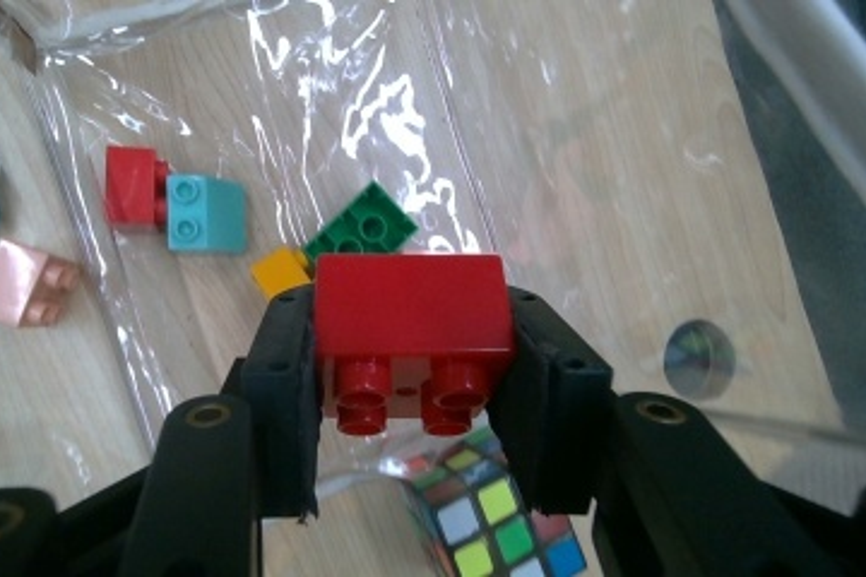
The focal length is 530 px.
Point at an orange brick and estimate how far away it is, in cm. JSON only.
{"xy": [277, 272], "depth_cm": 22.5}
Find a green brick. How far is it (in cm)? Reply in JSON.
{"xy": [364, 224], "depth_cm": 24.5}
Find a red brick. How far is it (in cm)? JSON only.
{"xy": [410, 323], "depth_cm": 8.8}
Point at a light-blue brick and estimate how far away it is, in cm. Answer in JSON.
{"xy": [205, 212], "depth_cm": 21.8}
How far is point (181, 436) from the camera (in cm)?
6.6
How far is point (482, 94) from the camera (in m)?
0.282
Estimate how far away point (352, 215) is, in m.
0.242
